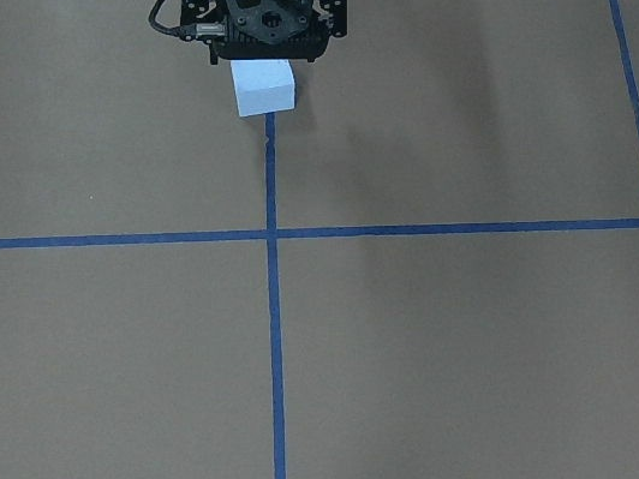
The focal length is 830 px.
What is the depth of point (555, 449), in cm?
76.1
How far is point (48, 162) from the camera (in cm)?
85.3
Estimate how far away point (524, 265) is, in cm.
83.4
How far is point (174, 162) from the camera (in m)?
0.858
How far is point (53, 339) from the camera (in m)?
0.782
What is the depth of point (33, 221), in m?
0.825
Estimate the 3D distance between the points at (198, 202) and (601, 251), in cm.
41.1
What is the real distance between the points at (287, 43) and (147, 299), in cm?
32.7
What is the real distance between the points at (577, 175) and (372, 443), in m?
0.346
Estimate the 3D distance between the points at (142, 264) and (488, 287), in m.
0.340
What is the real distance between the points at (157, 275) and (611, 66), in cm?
54.2
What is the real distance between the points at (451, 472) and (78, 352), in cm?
36.0
